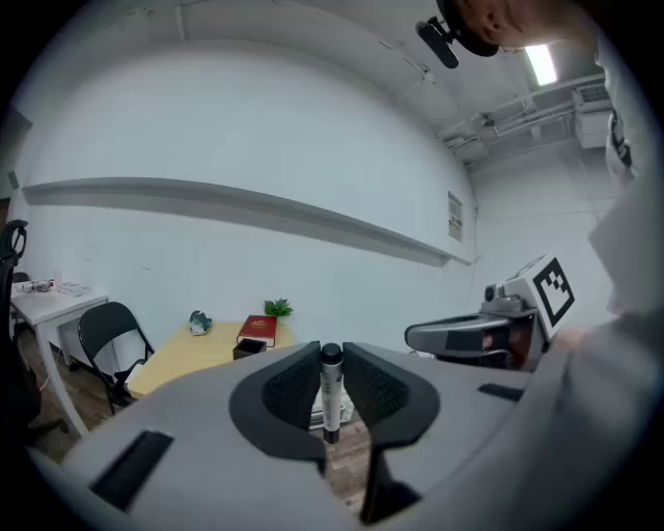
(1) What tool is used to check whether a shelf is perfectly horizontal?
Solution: A spirit level
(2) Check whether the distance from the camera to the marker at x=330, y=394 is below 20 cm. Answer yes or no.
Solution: Yes
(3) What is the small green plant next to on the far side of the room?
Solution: A red book
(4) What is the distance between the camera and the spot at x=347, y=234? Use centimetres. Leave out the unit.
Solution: 115.5
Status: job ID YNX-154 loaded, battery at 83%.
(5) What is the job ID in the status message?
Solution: YNX-154
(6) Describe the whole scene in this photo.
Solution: A gripper with black jaws holds a slim pen-like object upright in a white-walled room. Behind it are a yellow-topped table with a red book and a green plant, a black folding chair, and a white desk on the left. At the right is part of a person, near another device with a black-and-white square pattern on it.
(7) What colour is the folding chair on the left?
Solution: Black
